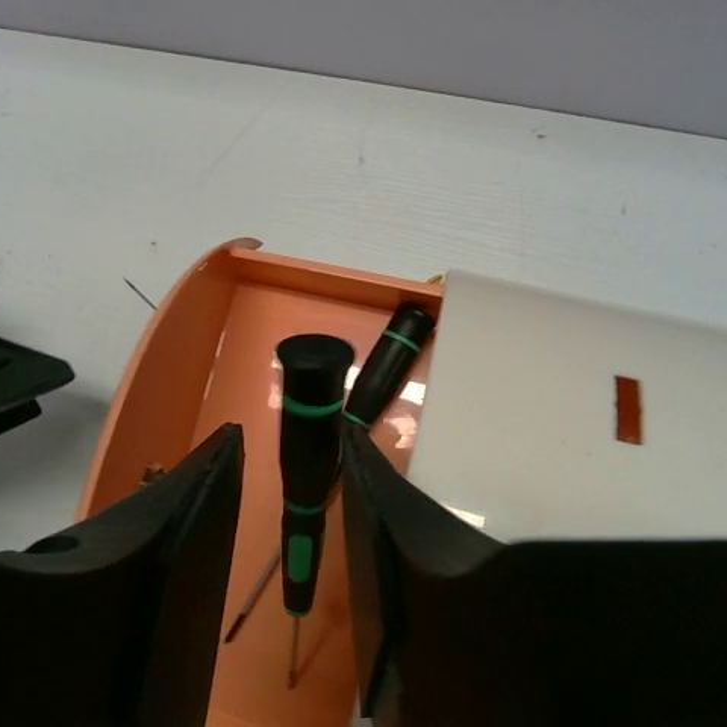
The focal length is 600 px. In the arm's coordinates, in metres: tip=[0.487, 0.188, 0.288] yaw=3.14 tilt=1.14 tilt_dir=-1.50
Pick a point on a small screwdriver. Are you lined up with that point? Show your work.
Small screwdriver: at (314, 359)
Going straight down, the gripper lands at: (292, 438)
Offset right in the picture ~ 0.009 m
Offset up in the picture ~ 0.015 m
Picture right, in the arm's axes = (cos(yaw), sin(yaw)) = (cos(3.14), sin(3.14)) = (-1.000, 0.002)
Picture up, in the arm's axes = (-sin(yaw), cos(yaw)) = (-0.002, -1.000)
Move = offset right * picture right + offset up * picture up = 0.009 * (-1.000, 0.002) + 0.015 * (-0.002, -1.000) = (-0.009, -0.015) m
Goal = tip + move = (0.487, 0.188) + (-0.009, -0.015) = (0.478, 0.173) m
Distance to move = sqrt((-0.009)**2 + (-0.015)**2) = 0.017 m
Lined up (within 0.02 m)? 0.017 < 0.02, so yes
